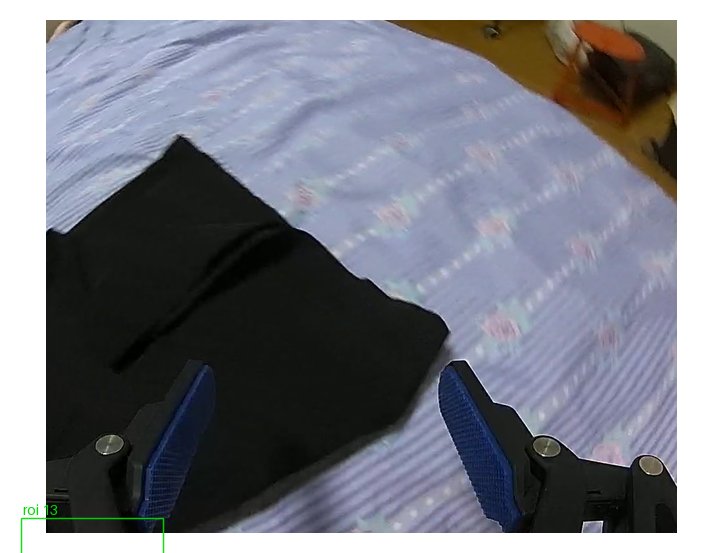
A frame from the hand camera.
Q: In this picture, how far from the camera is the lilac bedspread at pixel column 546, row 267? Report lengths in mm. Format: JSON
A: {"value_mm": 227}
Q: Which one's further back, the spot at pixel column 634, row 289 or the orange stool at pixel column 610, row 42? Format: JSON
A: {"value": "orange stool at pixel column 610, row 42"}
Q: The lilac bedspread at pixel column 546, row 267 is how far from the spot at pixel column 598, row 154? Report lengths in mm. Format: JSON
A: {"value_mm": 145}
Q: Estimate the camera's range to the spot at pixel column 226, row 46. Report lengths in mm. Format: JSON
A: {"value_mm": 432}
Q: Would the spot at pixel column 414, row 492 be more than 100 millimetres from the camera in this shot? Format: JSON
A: {"value": true}
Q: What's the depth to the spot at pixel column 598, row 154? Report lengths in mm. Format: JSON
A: {"value_mm": 286}
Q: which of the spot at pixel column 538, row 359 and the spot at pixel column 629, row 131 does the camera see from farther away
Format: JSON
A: {"value": "spot at pixel column 629, row 131"}
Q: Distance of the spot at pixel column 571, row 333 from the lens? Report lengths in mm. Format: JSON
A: {"value_mm": 203}
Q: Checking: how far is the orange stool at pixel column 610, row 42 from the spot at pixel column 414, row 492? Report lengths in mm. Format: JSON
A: {"value_mm": 1327}
